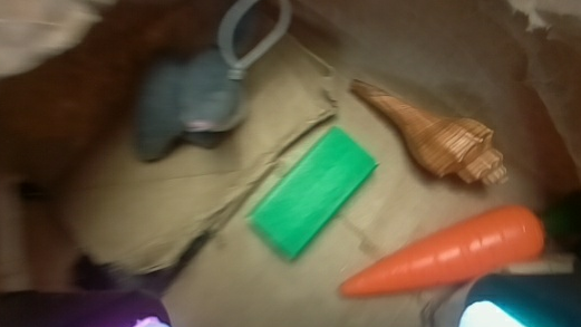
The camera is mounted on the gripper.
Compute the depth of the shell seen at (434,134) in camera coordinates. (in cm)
16.7 cm

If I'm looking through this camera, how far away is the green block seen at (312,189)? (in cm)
17.4 cm

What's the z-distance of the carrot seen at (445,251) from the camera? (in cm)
16.4 cm

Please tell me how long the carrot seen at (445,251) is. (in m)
0.099 m

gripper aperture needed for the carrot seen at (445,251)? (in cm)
2.3 cm

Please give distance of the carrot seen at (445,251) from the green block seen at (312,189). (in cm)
6.6 cm

